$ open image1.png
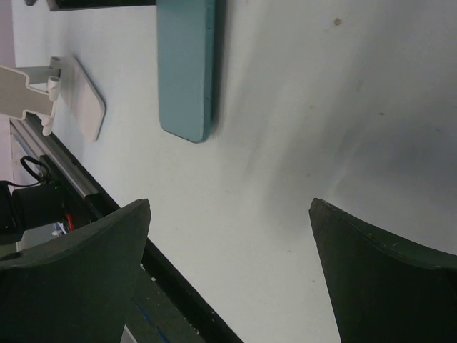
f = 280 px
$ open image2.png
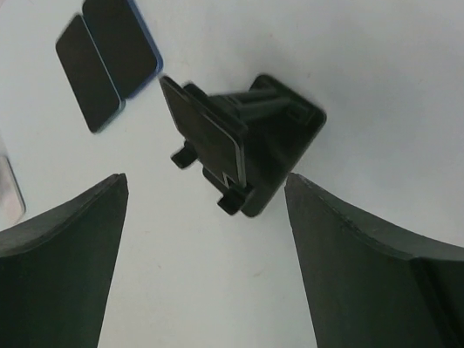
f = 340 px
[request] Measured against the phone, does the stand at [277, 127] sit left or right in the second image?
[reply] right
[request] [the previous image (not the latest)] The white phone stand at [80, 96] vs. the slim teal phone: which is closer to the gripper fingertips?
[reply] the slim teal phone
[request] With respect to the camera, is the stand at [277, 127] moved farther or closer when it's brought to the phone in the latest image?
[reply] farther
